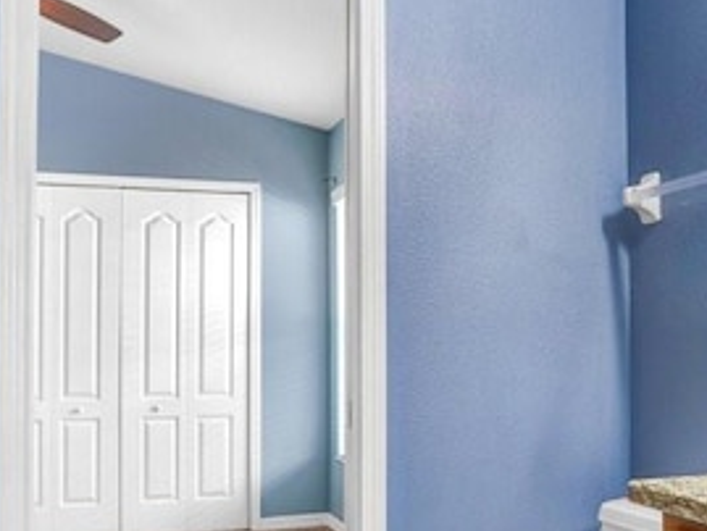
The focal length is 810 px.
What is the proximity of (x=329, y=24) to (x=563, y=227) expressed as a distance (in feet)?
6.91

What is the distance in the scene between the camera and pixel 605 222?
211 centimetres

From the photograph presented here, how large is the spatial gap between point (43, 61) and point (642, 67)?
3.78 m

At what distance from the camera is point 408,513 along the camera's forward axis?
6.22ft

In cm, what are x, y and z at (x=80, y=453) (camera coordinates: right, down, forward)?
(-154, 108, 464)

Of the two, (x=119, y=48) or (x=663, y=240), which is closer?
(x=663, y=240)

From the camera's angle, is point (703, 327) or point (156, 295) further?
point (156, 295)

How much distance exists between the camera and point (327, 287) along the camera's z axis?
512cm

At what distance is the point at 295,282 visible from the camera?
507 cm

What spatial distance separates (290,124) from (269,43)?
1.17 m

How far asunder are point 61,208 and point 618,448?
3.67 metres

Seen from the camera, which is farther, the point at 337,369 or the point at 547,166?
the point at 337,369

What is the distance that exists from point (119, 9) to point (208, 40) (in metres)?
0.42

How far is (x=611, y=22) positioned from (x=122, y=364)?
11.4 ft

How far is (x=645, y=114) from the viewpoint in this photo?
2089mm

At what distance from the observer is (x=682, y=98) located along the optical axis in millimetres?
1951

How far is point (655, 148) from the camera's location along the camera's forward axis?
6.68 feet

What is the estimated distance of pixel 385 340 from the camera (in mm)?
1914

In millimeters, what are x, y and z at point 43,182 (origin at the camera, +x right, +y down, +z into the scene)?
(-1733, -444, 4773)

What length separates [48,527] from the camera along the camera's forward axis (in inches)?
180

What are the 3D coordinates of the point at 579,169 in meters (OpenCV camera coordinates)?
(0.60, -0.25, 2.11)
